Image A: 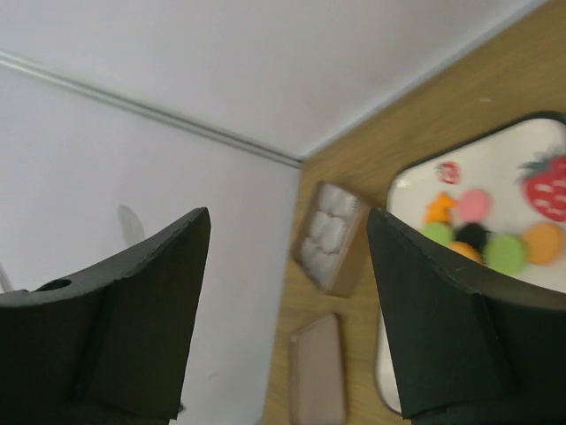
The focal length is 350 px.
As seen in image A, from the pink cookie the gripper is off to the left.
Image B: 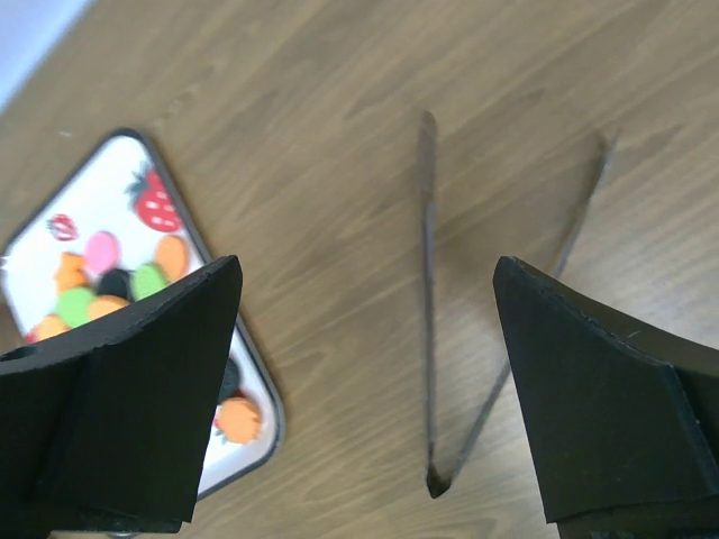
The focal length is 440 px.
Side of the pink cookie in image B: left.
